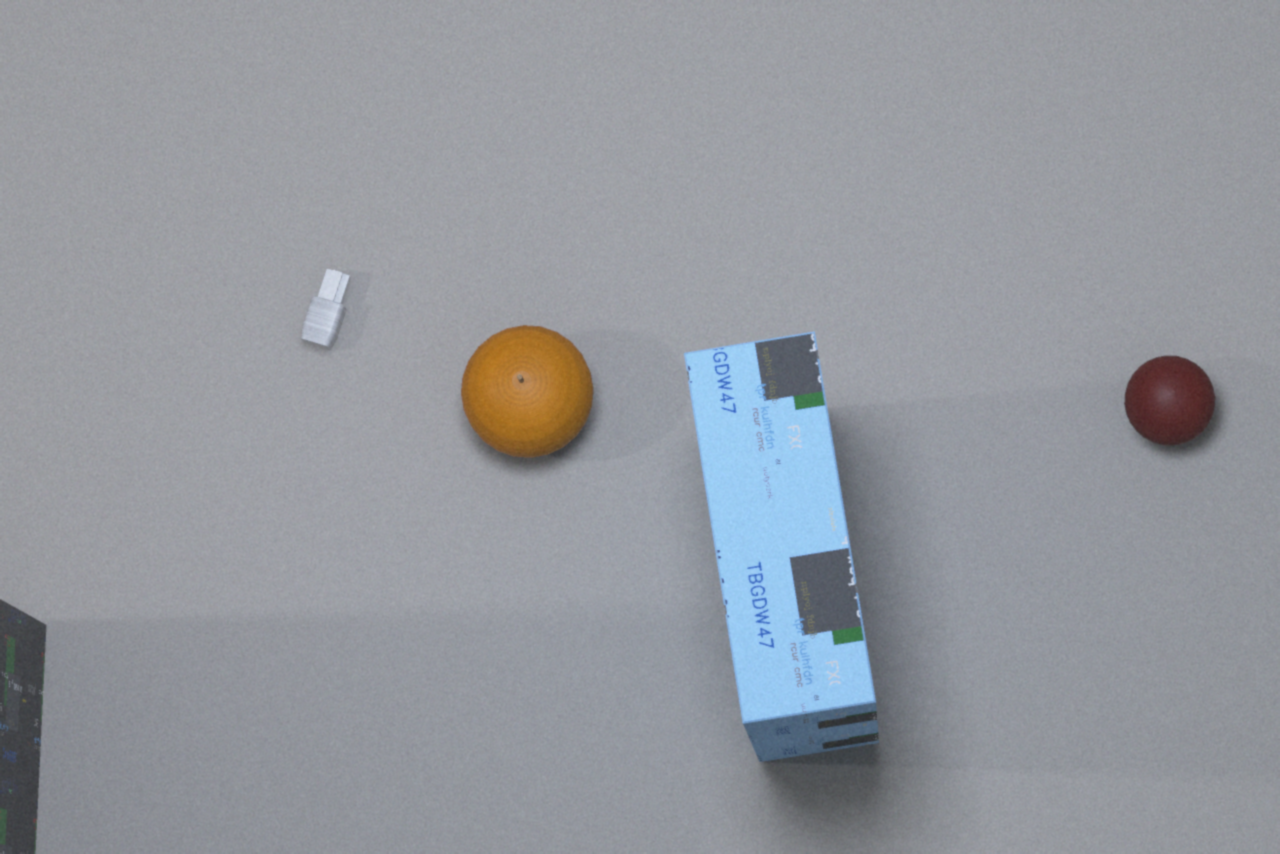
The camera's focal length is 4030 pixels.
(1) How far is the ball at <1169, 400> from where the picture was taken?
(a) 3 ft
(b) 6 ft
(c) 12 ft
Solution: (b) 6 ft
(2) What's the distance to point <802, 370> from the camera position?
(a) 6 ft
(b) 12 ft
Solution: (a) 6 ft
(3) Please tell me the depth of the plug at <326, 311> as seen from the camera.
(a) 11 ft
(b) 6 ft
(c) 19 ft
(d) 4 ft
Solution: (b) 6 ft
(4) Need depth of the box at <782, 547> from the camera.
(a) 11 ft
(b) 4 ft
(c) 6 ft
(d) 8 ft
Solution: (c) 6 ft
